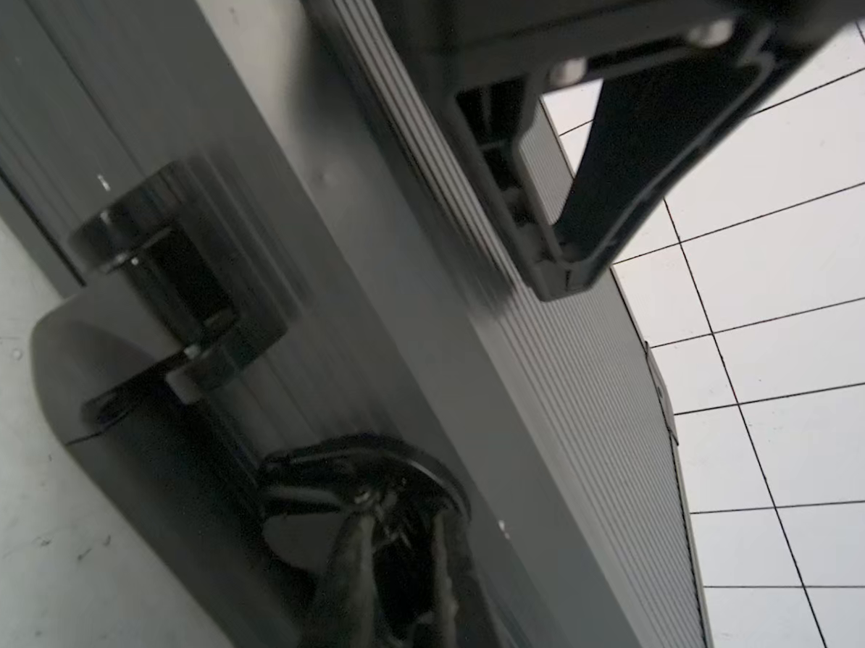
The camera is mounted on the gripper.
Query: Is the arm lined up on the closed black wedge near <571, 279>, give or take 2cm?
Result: No
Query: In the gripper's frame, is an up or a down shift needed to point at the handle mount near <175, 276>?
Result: up
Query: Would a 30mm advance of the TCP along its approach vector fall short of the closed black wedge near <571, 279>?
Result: Yes
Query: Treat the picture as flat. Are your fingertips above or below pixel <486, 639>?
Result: Above
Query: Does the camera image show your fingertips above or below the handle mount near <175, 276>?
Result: Below
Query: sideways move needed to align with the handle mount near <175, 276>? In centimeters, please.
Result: left: 3.9
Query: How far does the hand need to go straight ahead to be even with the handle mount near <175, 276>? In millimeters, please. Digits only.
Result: 9
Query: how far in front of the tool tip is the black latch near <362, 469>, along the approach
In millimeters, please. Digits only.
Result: 7
